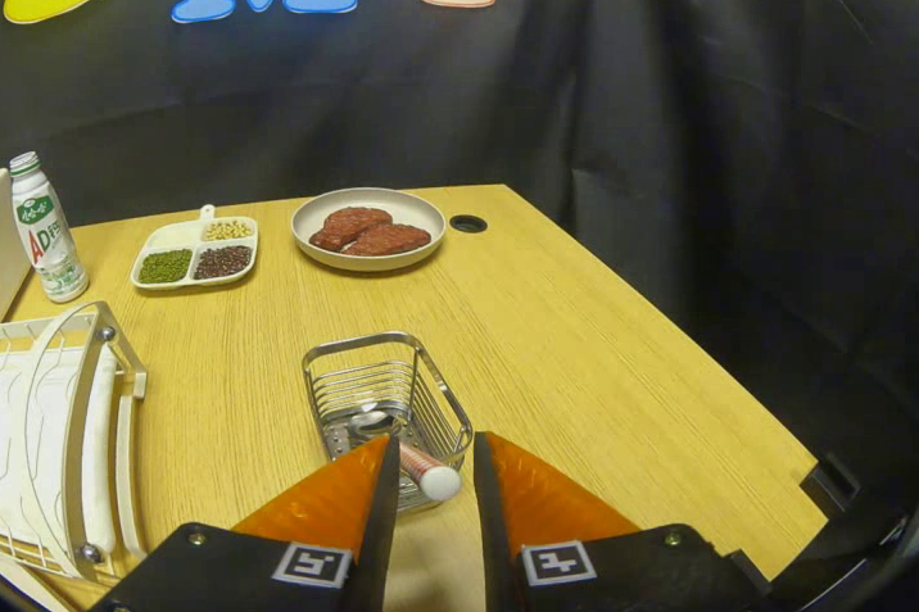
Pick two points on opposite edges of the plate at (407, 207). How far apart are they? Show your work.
Real size ≈ 19.7 cm
Opposite edges: (292, 229), (444, 229)
Size in the image = 444 − 292 = 152 px
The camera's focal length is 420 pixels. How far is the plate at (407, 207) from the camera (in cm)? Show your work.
Depth = focal length × real size / size in the image = 420 × 19.7 / 152 = 54.4 cm
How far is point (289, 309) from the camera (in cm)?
39.5
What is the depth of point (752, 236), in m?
0.654
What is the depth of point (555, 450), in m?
0.270
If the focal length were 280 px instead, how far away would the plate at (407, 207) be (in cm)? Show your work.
Depth = focal length × real size / size in the image = 280 × 19.7 / 152 = 36.3 cm
